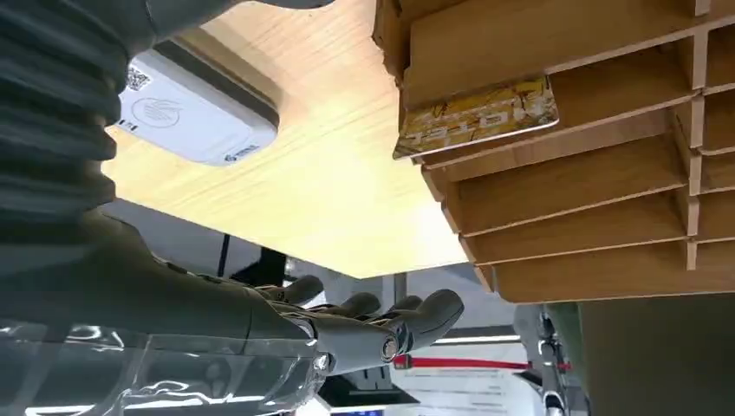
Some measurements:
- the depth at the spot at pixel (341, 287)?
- 61.3 in.
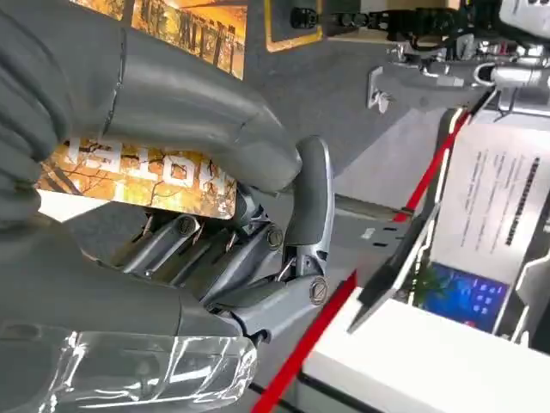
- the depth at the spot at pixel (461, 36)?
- 66.5 in.
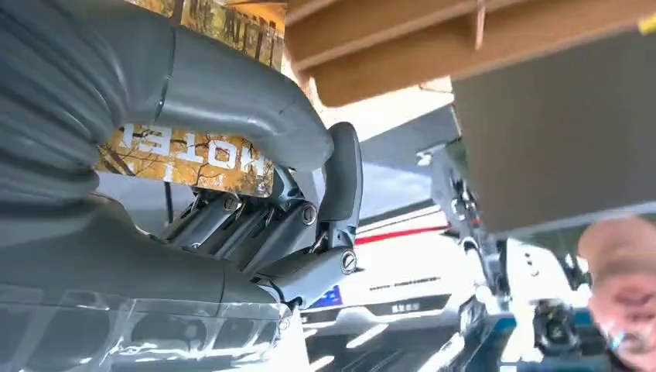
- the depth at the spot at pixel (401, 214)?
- 265.7 in.
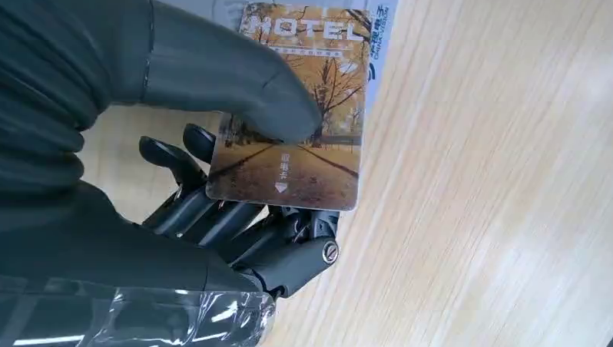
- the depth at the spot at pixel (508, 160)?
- 9.7 in.
